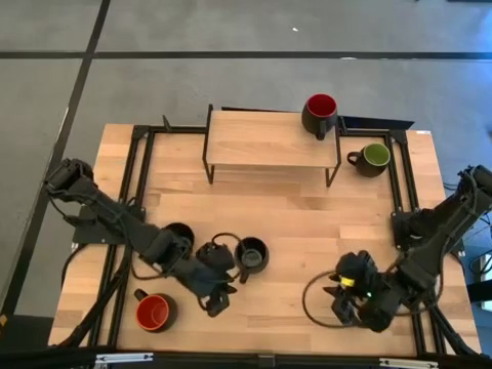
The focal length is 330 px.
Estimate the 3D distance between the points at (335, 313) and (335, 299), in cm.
2.8
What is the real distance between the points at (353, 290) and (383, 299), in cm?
11.3
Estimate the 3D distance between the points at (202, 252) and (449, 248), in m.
0.54
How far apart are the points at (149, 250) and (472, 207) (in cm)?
63.2
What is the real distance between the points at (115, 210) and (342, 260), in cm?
49.6
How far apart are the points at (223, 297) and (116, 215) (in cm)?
28.1
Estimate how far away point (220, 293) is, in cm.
70.9
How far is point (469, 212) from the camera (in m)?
0.62
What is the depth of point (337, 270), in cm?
73.1
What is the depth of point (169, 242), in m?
0.66
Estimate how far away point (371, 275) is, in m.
0.72
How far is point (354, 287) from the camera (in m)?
0.72
